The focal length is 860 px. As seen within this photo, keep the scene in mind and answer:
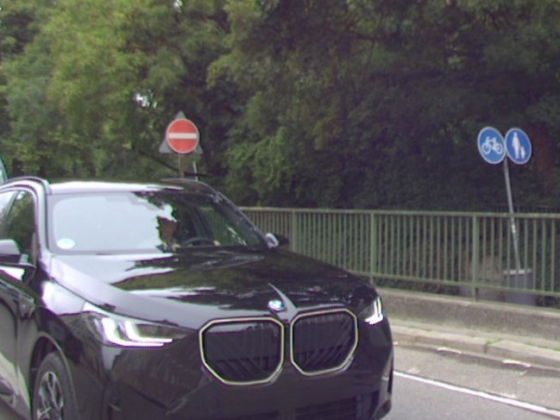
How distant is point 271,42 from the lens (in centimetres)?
1639

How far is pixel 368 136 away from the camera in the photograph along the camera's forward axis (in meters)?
20.8

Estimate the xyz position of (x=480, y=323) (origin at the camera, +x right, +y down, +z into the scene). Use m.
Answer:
(2.20, 1.21, 9.23)

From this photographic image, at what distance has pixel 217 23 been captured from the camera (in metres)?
26.7

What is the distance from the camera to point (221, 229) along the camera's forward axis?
631 cm

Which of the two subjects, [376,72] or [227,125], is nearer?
[376,72]

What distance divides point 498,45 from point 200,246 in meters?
11.1

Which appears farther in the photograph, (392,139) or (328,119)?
(328,119)

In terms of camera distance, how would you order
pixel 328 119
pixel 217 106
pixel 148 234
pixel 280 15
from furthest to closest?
pixel 217 106 → pixel 328 119 → pixel 280 15 → pixel 148 234

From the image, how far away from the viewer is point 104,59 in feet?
78.8

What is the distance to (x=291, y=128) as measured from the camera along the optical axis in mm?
18318

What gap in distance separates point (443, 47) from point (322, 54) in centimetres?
358

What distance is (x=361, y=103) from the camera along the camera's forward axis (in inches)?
908

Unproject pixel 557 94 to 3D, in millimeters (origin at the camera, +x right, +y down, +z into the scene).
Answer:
(6652, -2696, 19879)

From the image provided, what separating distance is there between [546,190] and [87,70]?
12929mm

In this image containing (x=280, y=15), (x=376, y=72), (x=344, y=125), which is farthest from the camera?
(x=376, y=72)

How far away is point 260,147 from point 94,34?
7.05 metres

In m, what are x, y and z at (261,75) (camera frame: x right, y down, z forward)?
(-0.28, -2.34, 15.51)

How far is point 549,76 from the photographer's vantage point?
16.7m

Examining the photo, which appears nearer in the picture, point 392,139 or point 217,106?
point 392,139

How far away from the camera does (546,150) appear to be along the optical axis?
58.1 ft

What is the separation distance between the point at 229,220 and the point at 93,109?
19.0 m

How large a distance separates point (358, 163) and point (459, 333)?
40.4ft
